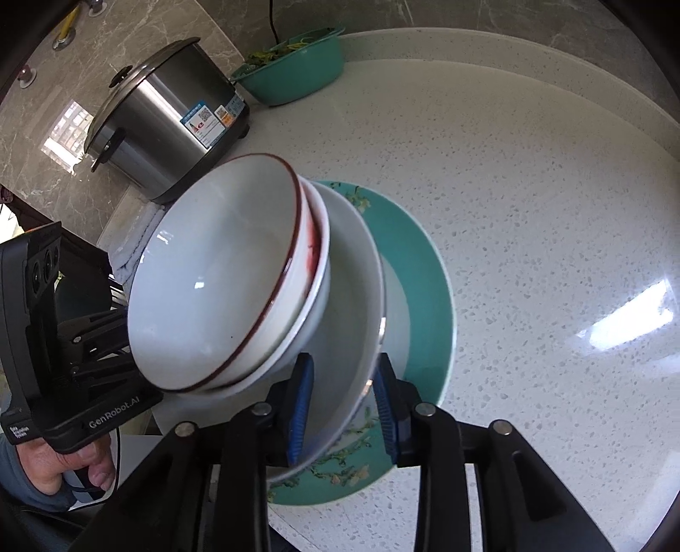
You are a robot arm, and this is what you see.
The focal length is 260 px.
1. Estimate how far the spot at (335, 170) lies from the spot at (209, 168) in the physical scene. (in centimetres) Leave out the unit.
22.3
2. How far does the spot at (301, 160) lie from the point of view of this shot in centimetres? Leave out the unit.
25.1
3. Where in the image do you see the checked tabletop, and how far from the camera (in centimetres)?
checked tabletop not found
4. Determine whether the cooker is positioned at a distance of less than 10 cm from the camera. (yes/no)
no
